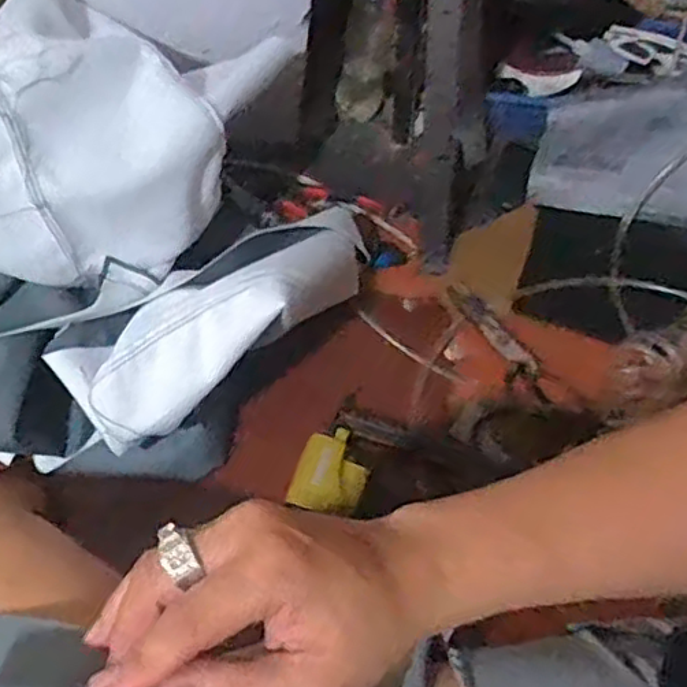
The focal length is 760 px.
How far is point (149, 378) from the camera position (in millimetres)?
628

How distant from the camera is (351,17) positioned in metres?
0.910

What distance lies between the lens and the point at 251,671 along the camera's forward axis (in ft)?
0.987

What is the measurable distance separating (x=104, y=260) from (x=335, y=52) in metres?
0.428

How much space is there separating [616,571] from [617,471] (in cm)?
4.5

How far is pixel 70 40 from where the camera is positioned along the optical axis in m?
0.643

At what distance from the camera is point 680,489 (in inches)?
15.02

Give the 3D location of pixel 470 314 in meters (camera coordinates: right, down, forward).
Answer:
(0.121, -0.032, 0.851)

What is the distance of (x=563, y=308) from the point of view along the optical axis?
86.6cm

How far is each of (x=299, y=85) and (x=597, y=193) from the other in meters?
0.355

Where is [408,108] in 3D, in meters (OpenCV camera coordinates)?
(0.067, -0.288, 0.965)

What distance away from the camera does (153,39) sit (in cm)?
77.8

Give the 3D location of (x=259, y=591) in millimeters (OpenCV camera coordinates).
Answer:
(-36, 96, 295)

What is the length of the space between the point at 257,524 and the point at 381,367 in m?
0.523

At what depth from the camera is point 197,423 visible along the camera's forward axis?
0.717 m

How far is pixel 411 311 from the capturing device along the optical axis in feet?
2.811
